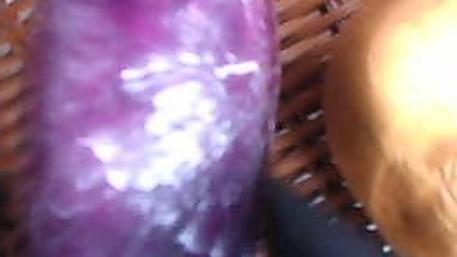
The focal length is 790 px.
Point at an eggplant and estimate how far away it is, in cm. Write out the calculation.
Location: (153, 66)
Opposite edges: (29, 161), (256, 182)
Size in the image = √((256 - 29)² + (182 - 161)²) = 228 px
Physical size ≈ 2.8 cm
Distance from the camera = focal length · physical size / size in the image = 790 · 2.8 / 228 = 9.7 cm
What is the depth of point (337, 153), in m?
0.162
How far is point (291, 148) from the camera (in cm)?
18.5
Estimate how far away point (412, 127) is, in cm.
14.3
